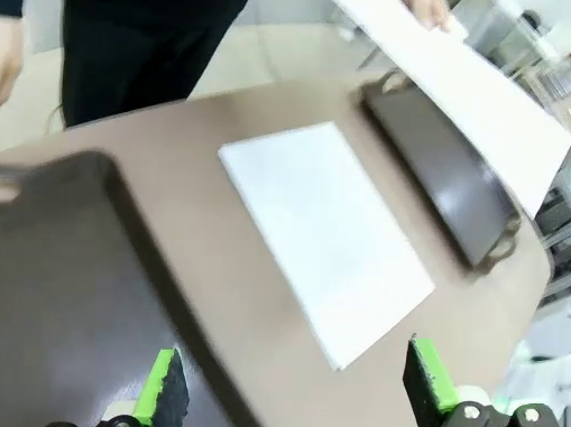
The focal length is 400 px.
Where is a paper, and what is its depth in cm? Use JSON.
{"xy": [356, 275], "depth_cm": 50.6}
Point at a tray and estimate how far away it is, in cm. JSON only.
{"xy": [52, 303], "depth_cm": 32.3}
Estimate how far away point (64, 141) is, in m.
0.395
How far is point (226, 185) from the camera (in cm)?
47.1
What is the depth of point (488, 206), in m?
0.739
